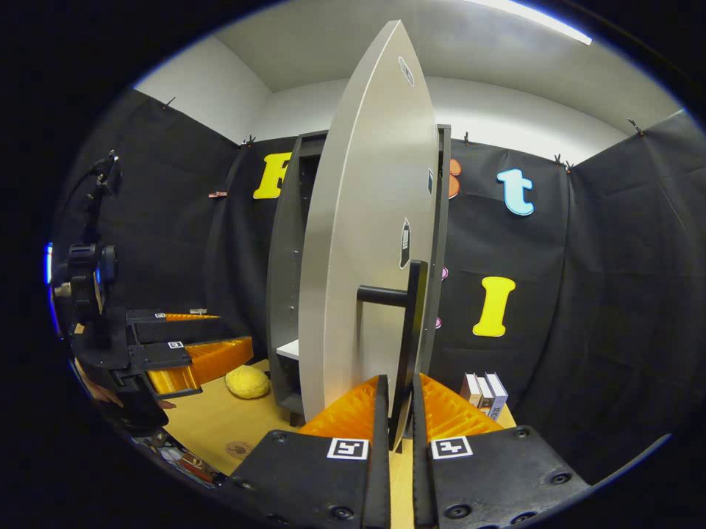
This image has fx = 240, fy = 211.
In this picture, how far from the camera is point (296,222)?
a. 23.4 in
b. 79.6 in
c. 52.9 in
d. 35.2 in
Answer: a
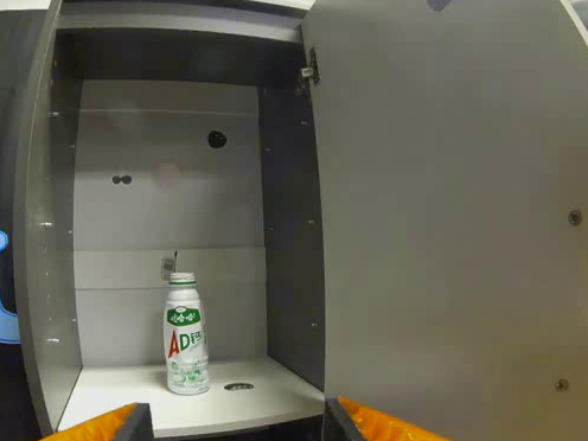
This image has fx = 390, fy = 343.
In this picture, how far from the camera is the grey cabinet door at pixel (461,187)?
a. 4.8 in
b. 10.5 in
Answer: b
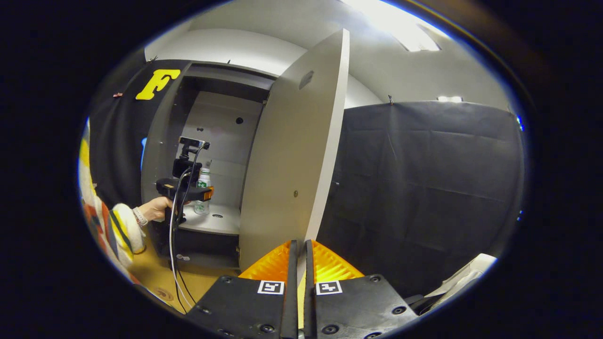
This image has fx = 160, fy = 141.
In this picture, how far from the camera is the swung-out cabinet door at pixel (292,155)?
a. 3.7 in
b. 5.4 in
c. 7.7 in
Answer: c
